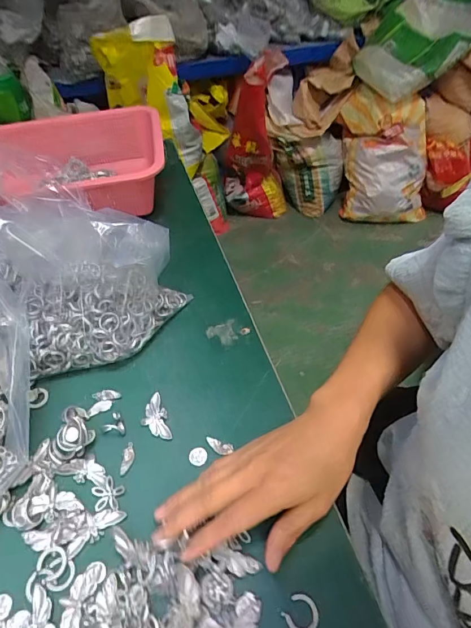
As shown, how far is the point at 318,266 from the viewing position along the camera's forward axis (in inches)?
64.10

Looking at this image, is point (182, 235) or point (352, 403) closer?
point (352, 403)

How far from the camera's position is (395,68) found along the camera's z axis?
1.540m

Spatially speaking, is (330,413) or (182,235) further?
(182,235)

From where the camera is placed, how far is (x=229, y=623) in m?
0.273

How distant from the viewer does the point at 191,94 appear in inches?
62.74

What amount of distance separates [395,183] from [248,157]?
60.8 centimetres

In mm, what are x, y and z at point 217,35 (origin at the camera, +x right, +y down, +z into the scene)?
(-73, -1103, 1617)

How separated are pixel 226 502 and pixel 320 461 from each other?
0.236ft

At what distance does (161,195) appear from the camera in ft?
2.010

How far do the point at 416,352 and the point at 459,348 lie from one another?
0.469 feet

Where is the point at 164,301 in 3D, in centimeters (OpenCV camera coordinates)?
(-7.8, -1.3, 44.8)

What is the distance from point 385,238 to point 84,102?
130.7cm

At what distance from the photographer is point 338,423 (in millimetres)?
308

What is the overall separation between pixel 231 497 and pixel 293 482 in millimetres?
46

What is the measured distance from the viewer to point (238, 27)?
1.628 meters

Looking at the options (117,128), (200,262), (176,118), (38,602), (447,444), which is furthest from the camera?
(176,118)

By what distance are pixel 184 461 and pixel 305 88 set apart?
1.679m

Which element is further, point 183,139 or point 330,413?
point 183,139

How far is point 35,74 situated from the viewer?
4.981 feet

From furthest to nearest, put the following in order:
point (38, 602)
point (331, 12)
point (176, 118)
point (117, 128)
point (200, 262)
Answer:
point (331, 12) > point (176, 118) > point (117, 128) > point (200, 262) > point (38, 602)

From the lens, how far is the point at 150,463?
353 millimetres

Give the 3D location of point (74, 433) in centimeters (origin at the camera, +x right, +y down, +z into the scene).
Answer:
(-13.6, 10.1, 34.6)
